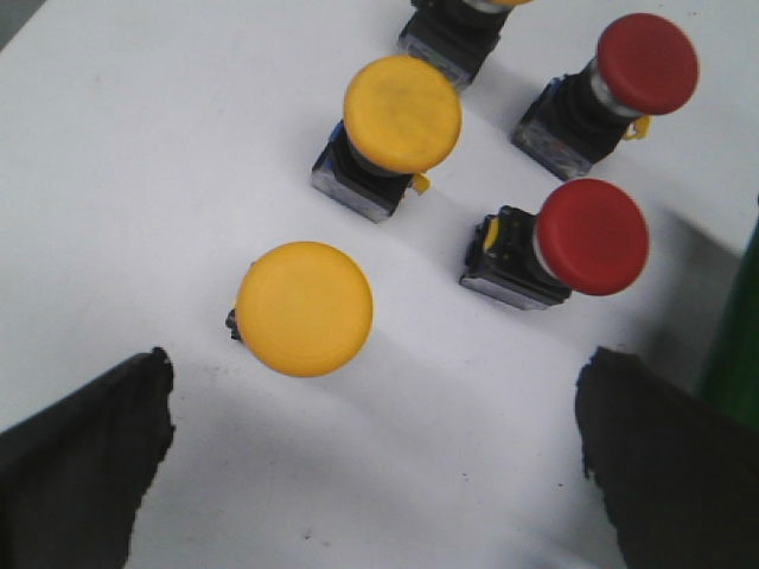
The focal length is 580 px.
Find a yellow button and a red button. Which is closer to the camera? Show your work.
Yellow button: at (304, 296), depth ≈ 16.2 cm
Red button: at (591, 230), depth ≈ 18.7 cm
Compare the depths: 16.2 < 18.7
Closer: yellow button
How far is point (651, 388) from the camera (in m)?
0.091
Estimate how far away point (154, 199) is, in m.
0.230
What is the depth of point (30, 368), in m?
0.210
